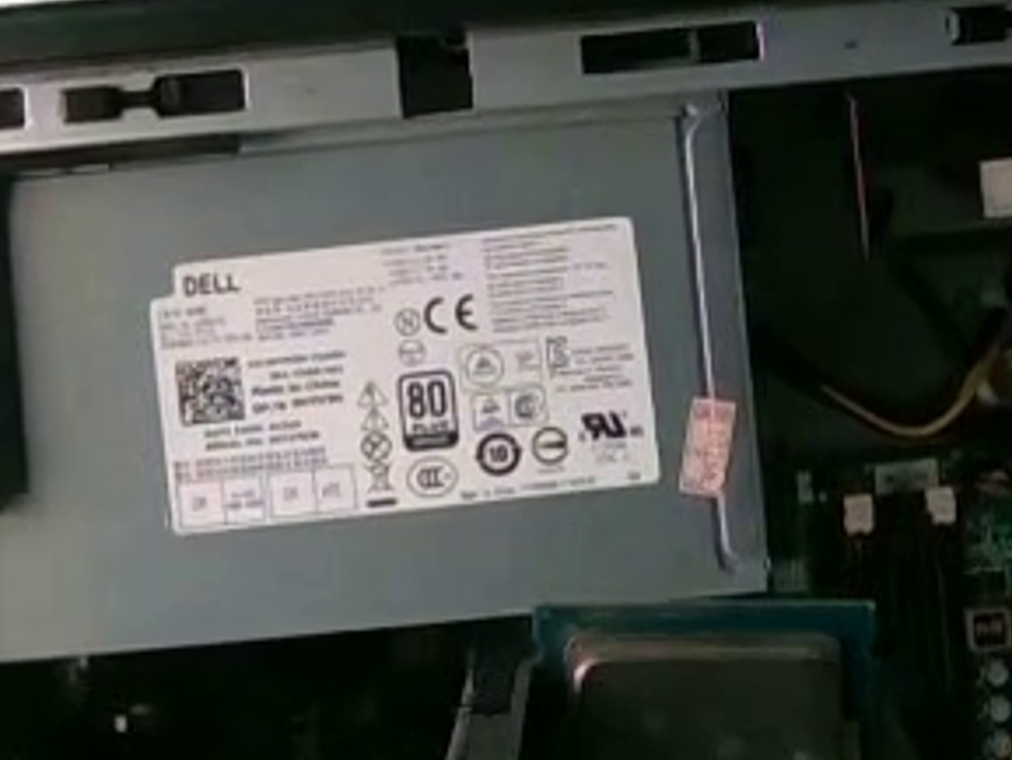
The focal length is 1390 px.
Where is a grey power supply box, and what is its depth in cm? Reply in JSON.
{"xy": [358, 380], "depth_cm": 21.9}
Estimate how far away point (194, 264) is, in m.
0.219
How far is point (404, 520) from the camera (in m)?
0.219
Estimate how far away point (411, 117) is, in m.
0.214
